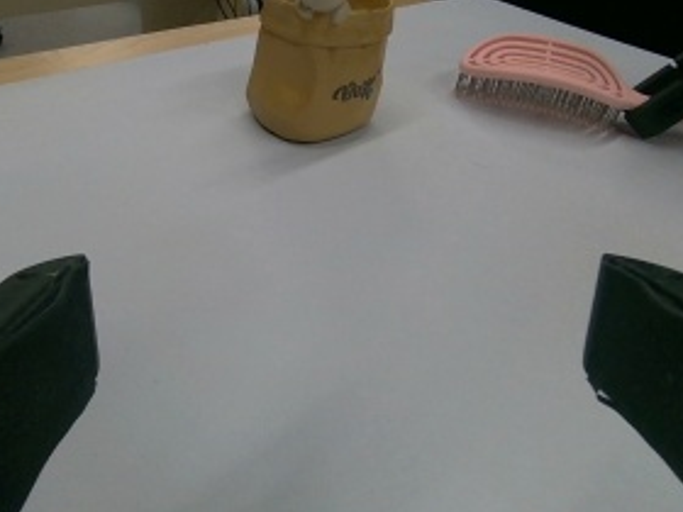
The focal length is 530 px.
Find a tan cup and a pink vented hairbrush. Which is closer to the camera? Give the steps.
Tan cup: pixel (315, 69), depth ≈ 29.4 cm
Pink vented hairbrush: pixel (528, 71), depth ≈ 37.2 cm
Comparison: 29.4 < 37.2
Closer: tan cup
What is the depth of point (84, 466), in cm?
16.1
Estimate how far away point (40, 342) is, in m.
0.071
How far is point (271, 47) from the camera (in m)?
0.302
